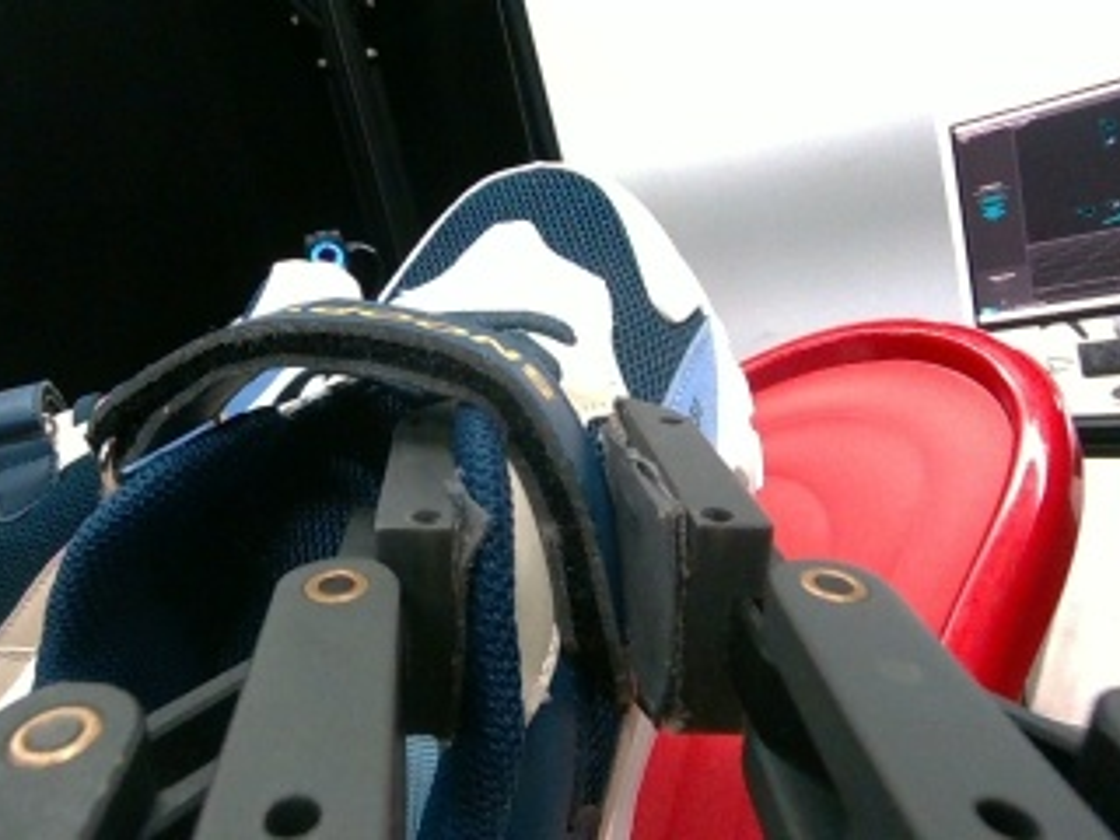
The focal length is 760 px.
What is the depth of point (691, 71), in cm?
148.8
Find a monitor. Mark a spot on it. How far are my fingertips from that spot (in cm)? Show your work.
Where the fingertips would meet: pixel (534, 463), depth ≈ 11.2 cm
Monitor: pixel (1086, 166), depth ≈ 119.1 cm
Forward = object depth - fingertip depth = 119.1 - 11.2 = 107.9 cm
Right of the fingertips ≈ 95.8 cm
Down from the fingertips ≈ -40.4 cm
Straight-line distance = sqrt(forward^2 + right^2 + down^2) = sqrt(107.9^2 + 95.8^2 + (-40.4)^2) = 149.8 cm
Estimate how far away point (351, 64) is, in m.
1.413
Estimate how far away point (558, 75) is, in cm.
164.3
